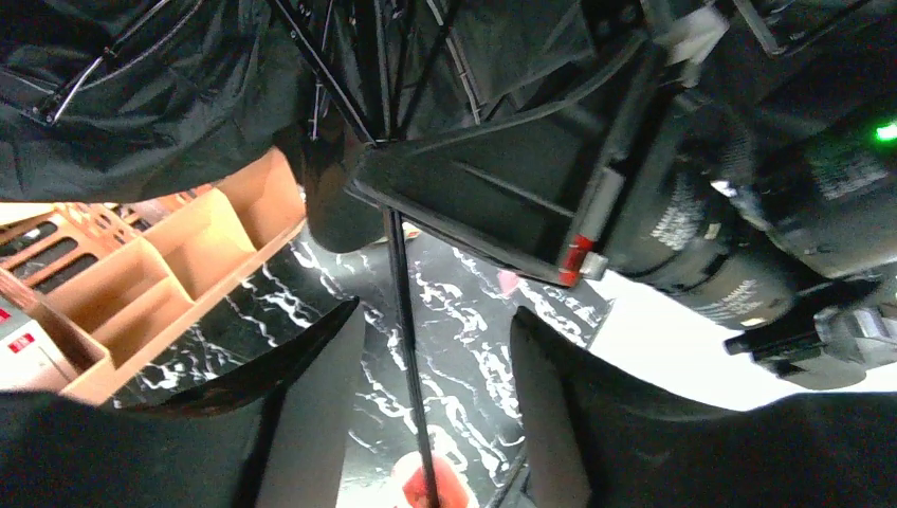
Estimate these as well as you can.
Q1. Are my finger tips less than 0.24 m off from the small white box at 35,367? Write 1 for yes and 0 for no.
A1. 0

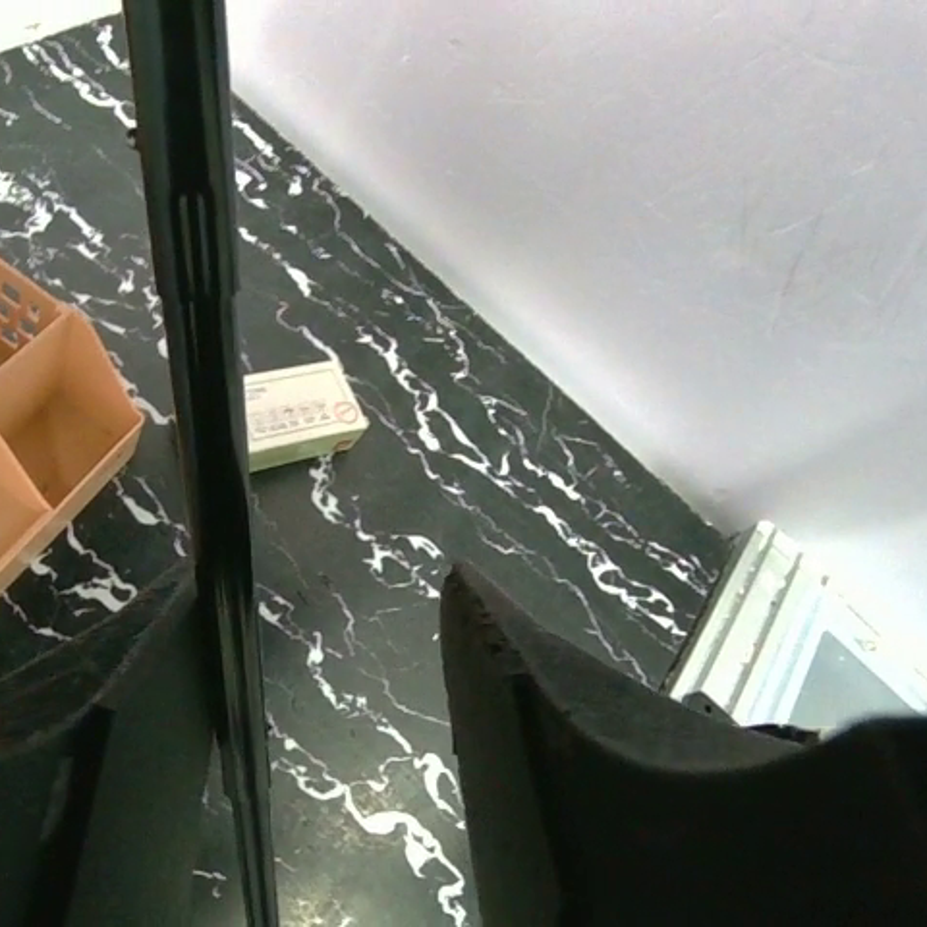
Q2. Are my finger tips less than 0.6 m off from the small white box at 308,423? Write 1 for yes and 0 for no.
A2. 1

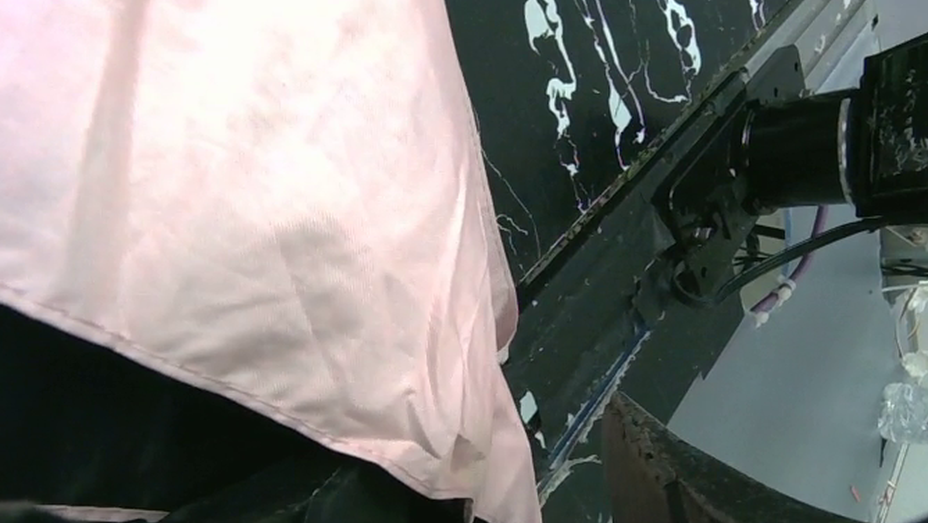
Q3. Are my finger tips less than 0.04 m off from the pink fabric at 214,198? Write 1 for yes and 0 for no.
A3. 0

